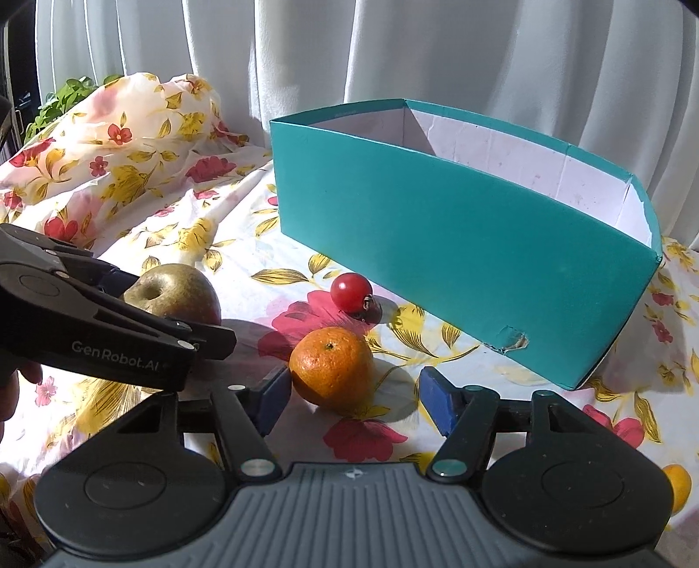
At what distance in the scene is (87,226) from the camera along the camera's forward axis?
310 millimetres

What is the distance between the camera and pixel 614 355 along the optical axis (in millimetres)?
187

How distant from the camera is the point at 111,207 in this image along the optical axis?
34.7 cm

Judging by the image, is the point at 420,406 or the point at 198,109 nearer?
the point at 420,406

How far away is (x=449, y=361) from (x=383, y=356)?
0.04 metres

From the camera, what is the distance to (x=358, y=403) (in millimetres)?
162

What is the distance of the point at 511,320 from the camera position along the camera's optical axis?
179mm

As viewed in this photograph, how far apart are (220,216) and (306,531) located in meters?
0.34

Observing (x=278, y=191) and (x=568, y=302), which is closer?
(x=568, y=302)

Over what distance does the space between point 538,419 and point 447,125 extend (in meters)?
0.35

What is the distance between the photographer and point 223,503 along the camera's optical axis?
0.148 ft

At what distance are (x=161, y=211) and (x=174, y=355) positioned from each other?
34.0cm

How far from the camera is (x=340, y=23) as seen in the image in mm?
339

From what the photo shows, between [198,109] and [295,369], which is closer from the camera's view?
[295,369]

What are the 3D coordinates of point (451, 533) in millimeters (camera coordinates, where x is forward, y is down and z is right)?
(40, 38, 16)

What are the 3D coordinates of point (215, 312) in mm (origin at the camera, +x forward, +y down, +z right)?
(173, 10, -78)

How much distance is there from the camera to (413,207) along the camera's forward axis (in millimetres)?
186

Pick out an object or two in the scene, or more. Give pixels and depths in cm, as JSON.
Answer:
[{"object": "box", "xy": [437, 245], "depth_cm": 18.9}, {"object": "tomato", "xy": [352, 292], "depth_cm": 21.4}, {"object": "orange", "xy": [332, 365], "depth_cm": 15.0}]
